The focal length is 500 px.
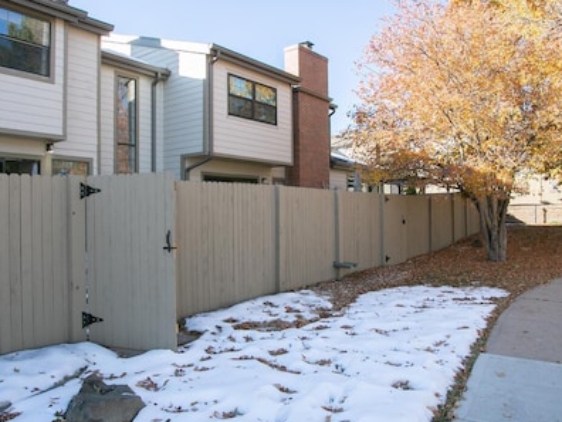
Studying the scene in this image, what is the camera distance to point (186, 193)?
7.20 m

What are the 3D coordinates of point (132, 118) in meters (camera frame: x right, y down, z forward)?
(-3.97, -2.47, 13.30)

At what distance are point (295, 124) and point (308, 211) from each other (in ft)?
25.6

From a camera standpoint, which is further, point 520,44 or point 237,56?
point 237,56

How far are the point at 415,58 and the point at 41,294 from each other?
29.2ft

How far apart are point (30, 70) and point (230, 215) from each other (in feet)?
17.7

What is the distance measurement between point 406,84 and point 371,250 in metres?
3.90

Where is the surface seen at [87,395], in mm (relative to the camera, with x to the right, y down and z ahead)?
(-1466, 1396, 3765)

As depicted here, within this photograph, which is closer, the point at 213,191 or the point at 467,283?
the point at 213,191

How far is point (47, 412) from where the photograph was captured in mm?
3821

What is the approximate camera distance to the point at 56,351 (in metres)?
5.24

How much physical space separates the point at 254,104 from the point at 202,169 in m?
2.59

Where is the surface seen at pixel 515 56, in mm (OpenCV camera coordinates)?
(4757, -3133, 10146)

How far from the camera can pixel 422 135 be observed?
1138cm

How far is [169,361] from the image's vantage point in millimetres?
5074

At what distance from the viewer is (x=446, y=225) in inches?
638

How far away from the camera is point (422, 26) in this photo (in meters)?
10.9

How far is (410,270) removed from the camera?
11.8m

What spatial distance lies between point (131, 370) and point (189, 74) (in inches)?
401

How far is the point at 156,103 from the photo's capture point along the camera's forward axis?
13766 mm

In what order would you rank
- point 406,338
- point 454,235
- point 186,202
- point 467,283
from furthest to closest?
point 454,235 → point 467,283 → point 186,202 → point 406,338

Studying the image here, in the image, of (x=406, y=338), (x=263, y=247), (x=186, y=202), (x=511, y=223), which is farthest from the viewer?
(x=511, y=223)

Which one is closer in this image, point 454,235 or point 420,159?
point 420,159
